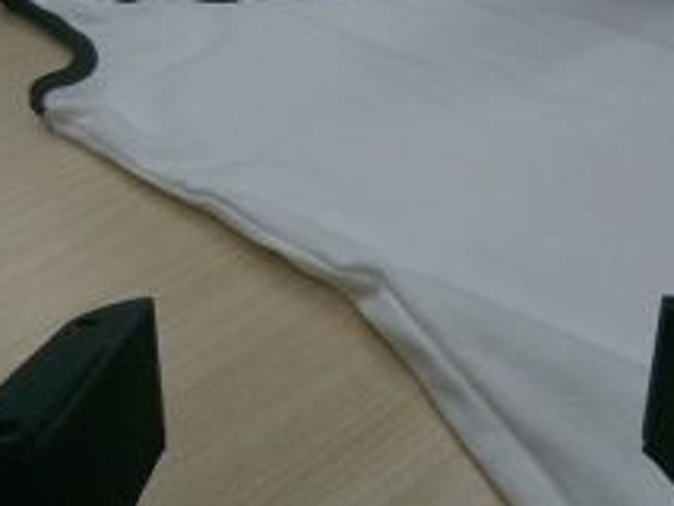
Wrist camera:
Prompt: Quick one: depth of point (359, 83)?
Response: 265mm

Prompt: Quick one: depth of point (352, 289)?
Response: 174mm

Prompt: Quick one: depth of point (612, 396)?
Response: 143mm

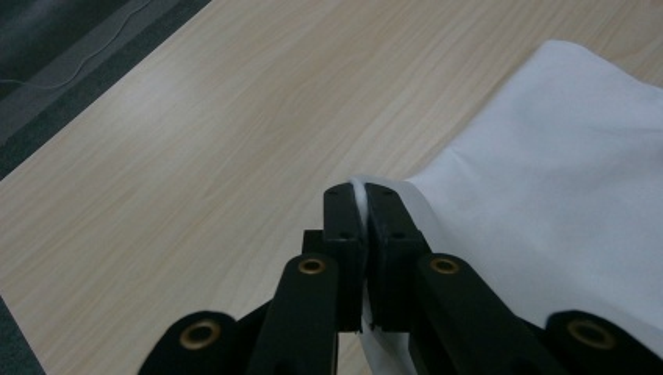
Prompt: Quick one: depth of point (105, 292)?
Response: 256mm

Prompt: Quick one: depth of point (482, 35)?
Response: 295mm

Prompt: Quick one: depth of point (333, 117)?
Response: 285mm

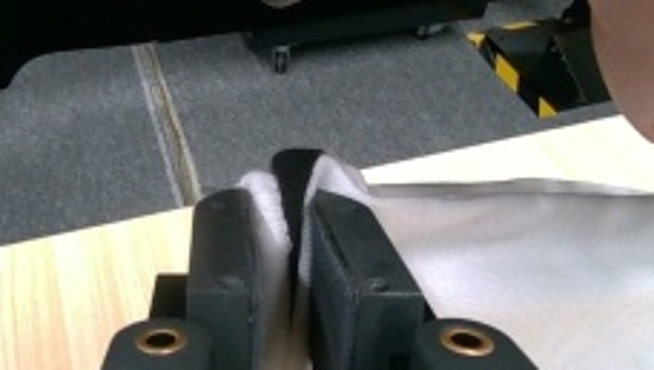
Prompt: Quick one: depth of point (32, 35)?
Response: 1125mm

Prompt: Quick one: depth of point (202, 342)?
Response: 69mm

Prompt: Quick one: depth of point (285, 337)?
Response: 99mm

